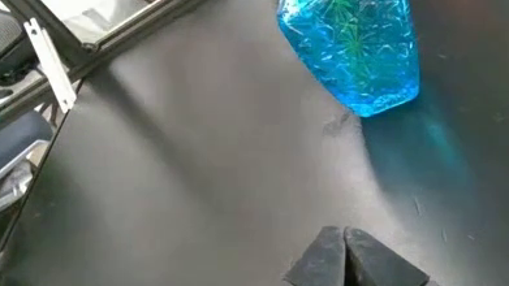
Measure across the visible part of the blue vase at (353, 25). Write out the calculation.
Real size ≈ 7.1 cm
Endpoints: (280, 29), (412, 23)
Size in pixels = √((412 - 280)² + (29 - 23)²) = 132 px
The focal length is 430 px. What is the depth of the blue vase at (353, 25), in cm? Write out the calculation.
Depth = focal length · real size / size in pixels = 430 · 7.1 / 132 = 23.1 cm
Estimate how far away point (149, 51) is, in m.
0.627
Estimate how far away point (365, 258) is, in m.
0.085
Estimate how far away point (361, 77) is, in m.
0.250
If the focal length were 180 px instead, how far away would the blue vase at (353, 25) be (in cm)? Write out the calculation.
Depth = focal length · real size / size in pixels = 180 · 7.1 / 132 = 9.7 cm
